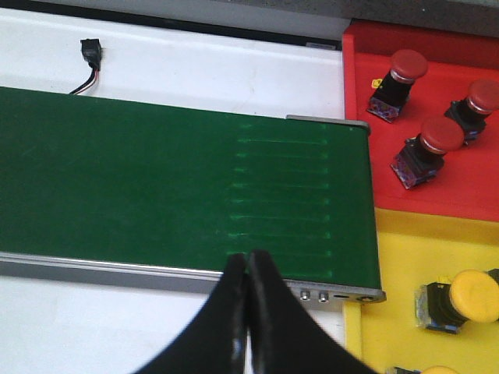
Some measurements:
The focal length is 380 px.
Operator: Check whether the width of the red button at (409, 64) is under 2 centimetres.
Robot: No
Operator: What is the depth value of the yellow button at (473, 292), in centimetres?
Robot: 28.1
